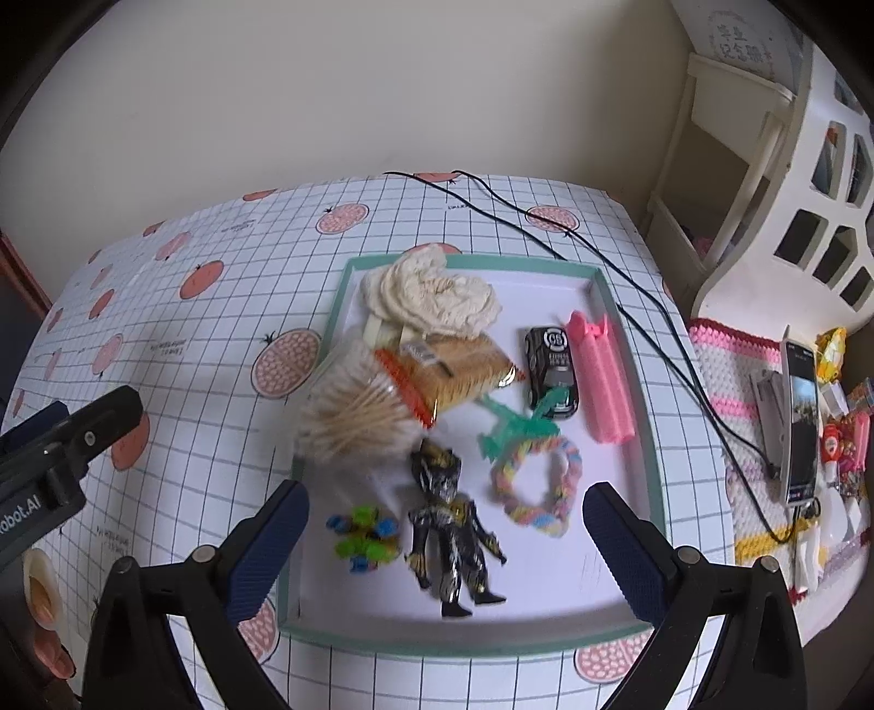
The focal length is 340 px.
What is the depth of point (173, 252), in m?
0.37
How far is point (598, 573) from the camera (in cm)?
17.7
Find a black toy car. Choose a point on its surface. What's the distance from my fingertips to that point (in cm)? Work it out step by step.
Where the fingertips would meet: pixel (445, 477), depth ≈ 12.9 cm
Black toy car: pixel (551, 371), depth ≈ 21.9 cm
Ahead = object depth − fingertip depth = 21.9 − 12.9 = 9.0 cm
Right of the fingertips ≈ 7.3 cm
Down from the fingertips ≈ -4.6 cm
Total distance = √(ahead² + right² + down²) = √(9.0² + 7.3² + (-4.6)²) = 12.5 cm
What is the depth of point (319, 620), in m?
0.16
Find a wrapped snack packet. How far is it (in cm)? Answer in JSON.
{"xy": [458, 371], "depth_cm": 19.4}
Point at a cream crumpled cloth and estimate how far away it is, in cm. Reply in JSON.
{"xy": [432, 298], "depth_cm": 22.1}
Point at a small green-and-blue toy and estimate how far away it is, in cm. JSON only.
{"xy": [364, 538], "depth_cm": 15.9}
